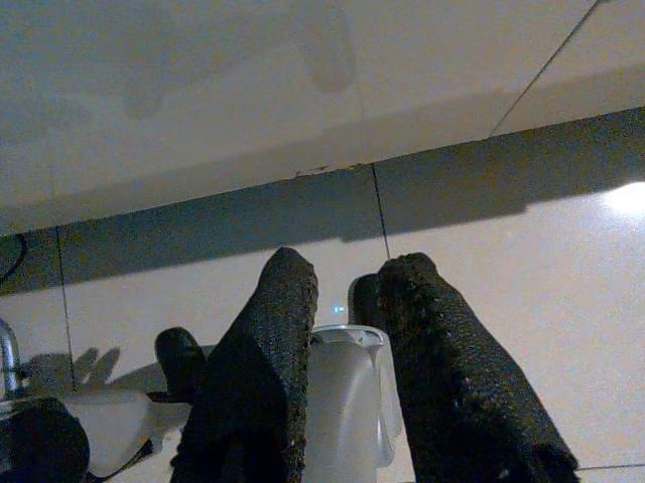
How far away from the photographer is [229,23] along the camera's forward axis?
0.690 ft

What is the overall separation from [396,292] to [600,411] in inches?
25.73

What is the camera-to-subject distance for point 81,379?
2.263ft

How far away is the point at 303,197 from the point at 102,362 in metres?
0.445

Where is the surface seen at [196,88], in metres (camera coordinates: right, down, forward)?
(-0.084, -0.100, 0.268)

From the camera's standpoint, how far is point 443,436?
0.208 ft

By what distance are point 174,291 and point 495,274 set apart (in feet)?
1.674

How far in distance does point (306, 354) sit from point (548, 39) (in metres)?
0.333

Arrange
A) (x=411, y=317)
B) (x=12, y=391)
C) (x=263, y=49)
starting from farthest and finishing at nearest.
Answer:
(x=12, y=391)
(x=263, y=49)
(x=411, y=317)

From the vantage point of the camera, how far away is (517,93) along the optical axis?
405 millimetres

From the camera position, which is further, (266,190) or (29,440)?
(266,190)

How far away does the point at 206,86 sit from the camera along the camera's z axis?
267 millimetres

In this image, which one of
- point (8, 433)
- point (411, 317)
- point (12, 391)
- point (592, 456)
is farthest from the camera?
point (12, 391)

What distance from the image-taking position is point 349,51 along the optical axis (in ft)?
0.842

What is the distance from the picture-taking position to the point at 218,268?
0.665 meters

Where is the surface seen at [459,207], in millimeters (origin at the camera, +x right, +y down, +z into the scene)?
(207, -46, 609)

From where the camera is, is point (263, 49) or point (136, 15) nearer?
point (136, 15)

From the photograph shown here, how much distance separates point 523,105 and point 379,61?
0.836 feet

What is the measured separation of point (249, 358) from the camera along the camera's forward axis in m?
0.065

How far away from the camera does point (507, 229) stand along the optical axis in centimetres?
59.9

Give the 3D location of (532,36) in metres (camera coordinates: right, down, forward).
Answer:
(0.152, -0.146, 0.289)

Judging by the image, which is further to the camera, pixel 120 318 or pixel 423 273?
pixel 120 318

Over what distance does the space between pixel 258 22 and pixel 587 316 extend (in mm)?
598
